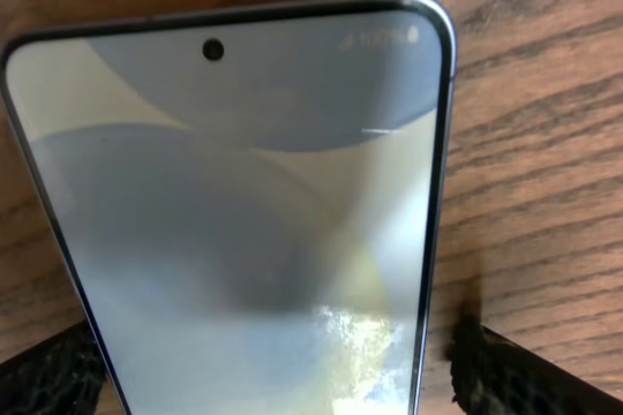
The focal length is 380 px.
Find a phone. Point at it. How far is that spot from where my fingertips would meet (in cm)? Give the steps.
Where the fingertips would meet: at (282, 341), depth ≈ 9.5 cm
Phone: at (232, 131), depth ≈ 6.5 cm
Ahead = object depth - fingertip depth = 6.5 - 9.5 = -3.0 cm
Right of the fingertips ≈ -0.8 cm
Down from the fingertips ≈ -4.7 cm
Total distance = √(ahead² + right² + down²) = √((-3.0)² + (-0.8)² + (-4.7)²) = 5.6 cm
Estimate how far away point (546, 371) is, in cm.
6.8
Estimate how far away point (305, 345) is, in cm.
8.7
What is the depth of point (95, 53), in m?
0.061
